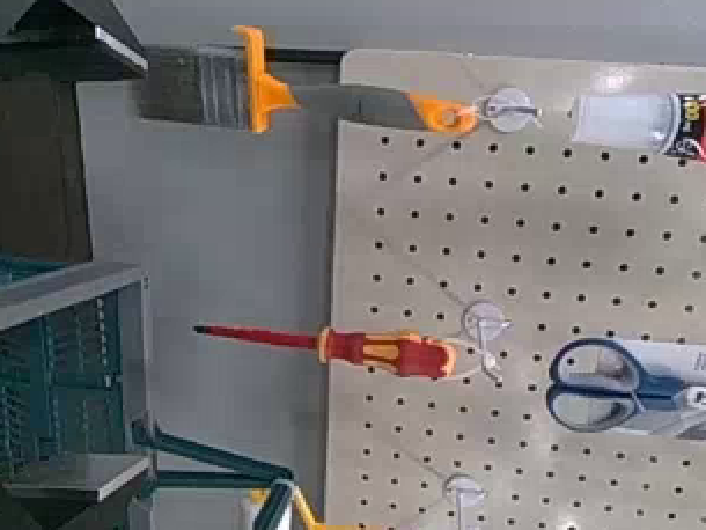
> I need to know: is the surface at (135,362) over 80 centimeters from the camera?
No
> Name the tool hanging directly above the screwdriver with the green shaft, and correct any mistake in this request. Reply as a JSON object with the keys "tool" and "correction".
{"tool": "paintbrush", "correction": "The screwdriver's shaft is red, not green."}
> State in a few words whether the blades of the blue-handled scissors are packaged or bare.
Packaged on a card
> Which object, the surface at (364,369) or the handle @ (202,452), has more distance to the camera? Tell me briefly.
Farther: the surface at (364,369)
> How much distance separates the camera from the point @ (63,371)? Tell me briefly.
The depth is 38.7 centimeters.
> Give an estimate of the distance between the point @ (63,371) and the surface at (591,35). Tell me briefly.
Best guess: 48.7 centimeters.
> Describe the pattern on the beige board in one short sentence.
It is covered with regular rows of small round dark holes.
